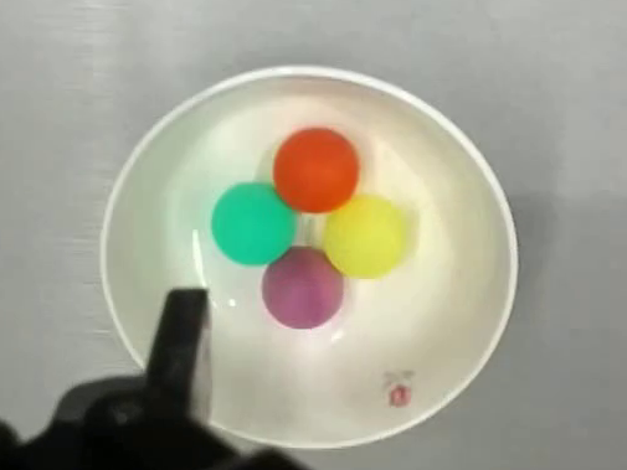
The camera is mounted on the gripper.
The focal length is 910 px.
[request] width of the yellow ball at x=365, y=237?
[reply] 4.2 cm
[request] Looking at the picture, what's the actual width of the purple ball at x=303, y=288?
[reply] 3.7 cm
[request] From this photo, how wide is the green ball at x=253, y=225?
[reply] 3.7 cm
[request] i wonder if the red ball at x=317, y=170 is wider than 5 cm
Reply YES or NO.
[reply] NO
